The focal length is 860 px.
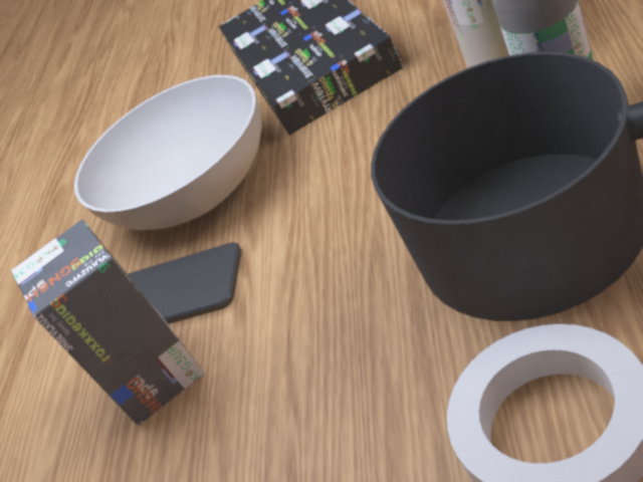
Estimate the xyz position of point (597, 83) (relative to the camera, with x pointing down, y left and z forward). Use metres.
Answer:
(-0.105, -0.185, 0.576)

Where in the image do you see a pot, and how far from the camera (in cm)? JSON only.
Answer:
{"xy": [511, 163], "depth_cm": 67.3}

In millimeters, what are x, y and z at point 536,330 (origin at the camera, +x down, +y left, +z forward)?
(55, -130, 521)

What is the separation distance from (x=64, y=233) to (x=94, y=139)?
0.430m

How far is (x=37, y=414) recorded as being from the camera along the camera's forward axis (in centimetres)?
70.2

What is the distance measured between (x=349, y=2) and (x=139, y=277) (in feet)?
1.236

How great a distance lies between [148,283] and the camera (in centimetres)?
75.4

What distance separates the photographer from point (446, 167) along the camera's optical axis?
2.168 feet

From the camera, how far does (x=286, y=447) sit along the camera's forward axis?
1.866 ft

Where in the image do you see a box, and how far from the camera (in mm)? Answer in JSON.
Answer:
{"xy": [309, 55], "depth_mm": 867}

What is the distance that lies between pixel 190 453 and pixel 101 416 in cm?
10.4

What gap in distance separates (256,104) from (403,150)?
21.0 cm

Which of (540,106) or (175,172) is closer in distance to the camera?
(540,106)

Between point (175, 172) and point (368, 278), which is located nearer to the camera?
point (368, 278)

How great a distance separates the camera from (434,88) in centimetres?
62.6

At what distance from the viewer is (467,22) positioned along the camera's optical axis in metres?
0.724

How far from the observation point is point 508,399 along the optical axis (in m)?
0.523

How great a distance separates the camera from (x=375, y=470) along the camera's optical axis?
20.74 inches

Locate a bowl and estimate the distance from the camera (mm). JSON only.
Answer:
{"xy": [173, 155], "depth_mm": 892}

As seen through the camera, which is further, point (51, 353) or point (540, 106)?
point (51, 353)
